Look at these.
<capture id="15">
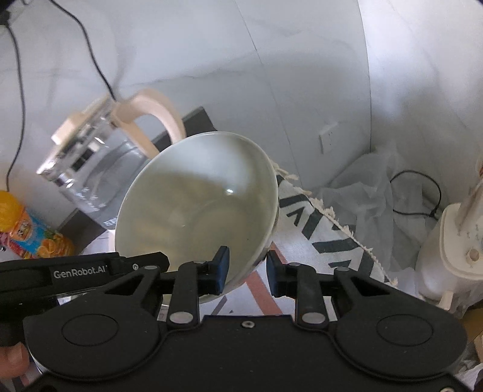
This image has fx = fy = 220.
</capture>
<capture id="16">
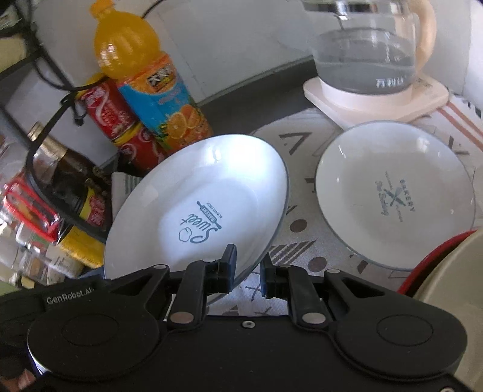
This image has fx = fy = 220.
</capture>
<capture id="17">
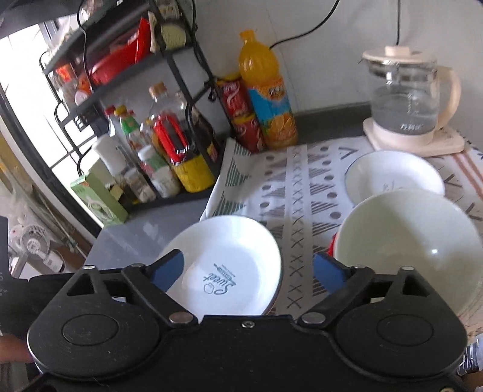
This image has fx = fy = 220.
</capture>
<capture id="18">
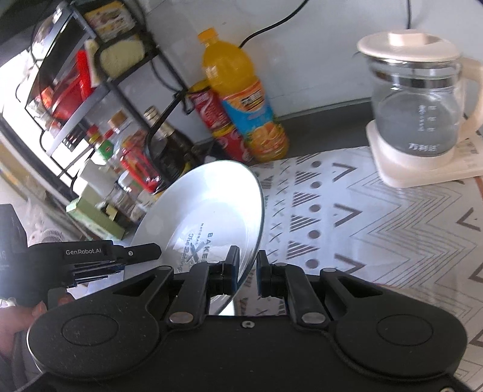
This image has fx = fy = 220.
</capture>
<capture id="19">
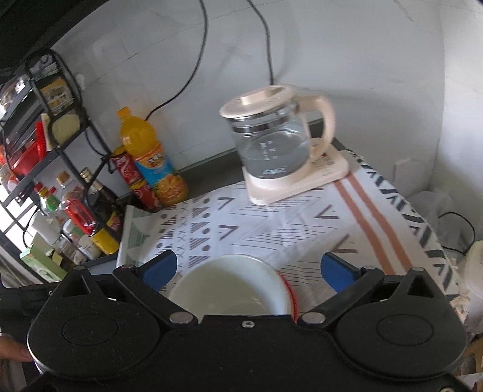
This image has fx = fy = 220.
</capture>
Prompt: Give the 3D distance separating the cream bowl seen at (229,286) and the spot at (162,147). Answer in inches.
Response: Best guess: 15.2in.

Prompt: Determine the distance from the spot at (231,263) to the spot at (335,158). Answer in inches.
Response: Roughly 13.3in in a straight line.

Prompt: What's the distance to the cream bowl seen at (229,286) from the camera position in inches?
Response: Around 11.5in.

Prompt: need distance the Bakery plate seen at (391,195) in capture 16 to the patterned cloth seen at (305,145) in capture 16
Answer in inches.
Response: About 5.1in apart.

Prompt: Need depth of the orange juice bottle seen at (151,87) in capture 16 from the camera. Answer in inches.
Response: The camera is 9.3in from the orange juice bottle seen at (151,87) in capture 16.

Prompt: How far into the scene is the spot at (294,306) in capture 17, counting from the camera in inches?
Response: Estimated at 10.4in.

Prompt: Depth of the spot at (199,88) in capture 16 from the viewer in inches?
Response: Around 13.8in.

